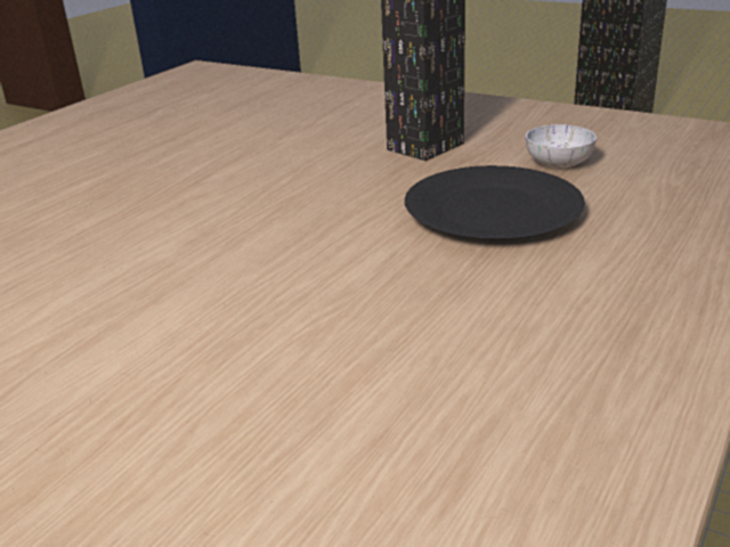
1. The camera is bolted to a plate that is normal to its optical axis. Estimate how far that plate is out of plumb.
approximately 29°
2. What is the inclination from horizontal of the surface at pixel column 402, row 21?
approximately 90°
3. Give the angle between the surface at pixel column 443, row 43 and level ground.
approximately 90°
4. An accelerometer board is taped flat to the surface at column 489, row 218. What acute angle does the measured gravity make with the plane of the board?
approximately 90°
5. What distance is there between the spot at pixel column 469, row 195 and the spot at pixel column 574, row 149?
approximately 15 centimetres
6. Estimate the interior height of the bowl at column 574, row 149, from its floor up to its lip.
approximately 3 centimetres
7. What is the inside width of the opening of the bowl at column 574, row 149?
approximately 8 centimetres
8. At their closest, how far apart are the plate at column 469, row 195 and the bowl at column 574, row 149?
approximately 3 centimetres
